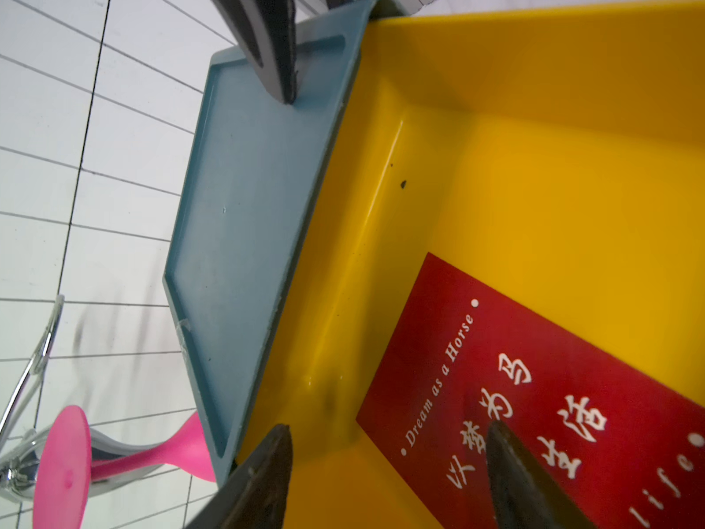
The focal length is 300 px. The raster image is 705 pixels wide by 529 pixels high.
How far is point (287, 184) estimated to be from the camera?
0.12 m

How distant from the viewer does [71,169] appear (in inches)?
13.84

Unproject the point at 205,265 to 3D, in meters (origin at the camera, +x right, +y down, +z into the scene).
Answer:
(-0.093, 0.000, 0.201)

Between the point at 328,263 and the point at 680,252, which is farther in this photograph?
the point at 328,263

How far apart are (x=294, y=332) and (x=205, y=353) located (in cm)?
5.7

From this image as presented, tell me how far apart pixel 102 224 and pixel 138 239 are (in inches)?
1.39

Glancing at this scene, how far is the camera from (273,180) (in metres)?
0.14

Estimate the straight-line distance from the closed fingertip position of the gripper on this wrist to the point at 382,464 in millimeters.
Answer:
66

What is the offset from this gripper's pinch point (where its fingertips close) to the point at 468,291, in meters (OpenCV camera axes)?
(0.040, -0.040, 0.027)

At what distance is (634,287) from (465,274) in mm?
55

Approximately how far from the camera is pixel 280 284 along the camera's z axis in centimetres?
11.9

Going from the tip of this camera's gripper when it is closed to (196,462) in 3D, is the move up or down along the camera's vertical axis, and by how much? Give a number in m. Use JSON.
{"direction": "down", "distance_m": 0.077}

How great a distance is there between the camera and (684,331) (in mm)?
75

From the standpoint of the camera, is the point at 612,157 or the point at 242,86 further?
the point at 242,86

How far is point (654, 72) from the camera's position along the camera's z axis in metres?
0.06

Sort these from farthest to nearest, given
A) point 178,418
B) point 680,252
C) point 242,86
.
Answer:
point 178,418 → point 242,86 → point 680,252

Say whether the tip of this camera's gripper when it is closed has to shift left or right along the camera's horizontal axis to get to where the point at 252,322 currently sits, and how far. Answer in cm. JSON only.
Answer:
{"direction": "left", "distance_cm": 5.2}

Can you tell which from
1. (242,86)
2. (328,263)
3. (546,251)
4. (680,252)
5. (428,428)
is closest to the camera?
(680,252)

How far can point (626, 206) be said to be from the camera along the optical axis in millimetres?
86

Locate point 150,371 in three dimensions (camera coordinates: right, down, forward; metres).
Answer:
(-0.267, 0.134, 0.421)

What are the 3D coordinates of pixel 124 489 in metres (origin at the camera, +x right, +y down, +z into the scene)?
(-0.295, 0.275, 0.416)

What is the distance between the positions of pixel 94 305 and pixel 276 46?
15.86 inches

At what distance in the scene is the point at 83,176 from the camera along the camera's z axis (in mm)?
357

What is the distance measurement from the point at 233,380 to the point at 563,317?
0.14 meters

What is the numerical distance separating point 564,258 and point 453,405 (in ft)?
0.23

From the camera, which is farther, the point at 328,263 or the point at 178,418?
the point at 178,418

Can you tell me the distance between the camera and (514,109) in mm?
105
